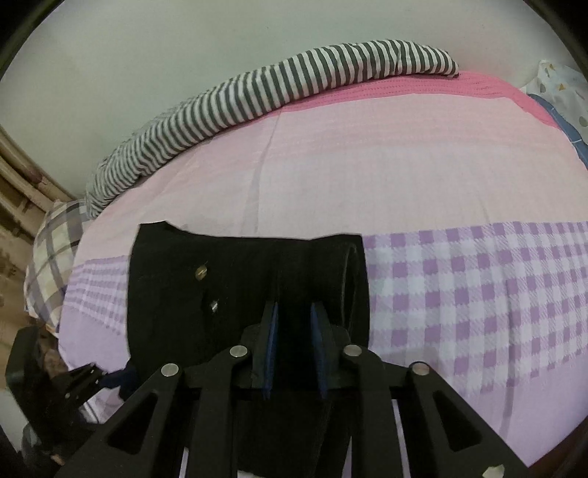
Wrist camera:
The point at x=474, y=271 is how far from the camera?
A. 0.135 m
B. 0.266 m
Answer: A. 0.135 m
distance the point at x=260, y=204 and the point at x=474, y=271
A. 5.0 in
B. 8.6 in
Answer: B. 8.6 in
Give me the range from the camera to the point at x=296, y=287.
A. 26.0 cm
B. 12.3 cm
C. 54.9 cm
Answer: B. 12.3 cm
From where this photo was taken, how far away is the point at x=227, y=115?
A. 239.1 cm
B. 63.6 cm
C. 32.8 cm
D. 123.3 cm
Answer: C. 32.8 cm
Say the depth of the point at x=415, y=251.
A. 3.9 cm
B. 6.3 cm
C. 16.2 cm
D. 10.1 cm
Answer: C. 16.2 cm
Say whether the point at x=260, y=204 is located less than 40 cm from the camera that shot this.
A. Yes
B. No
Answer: A. Yes
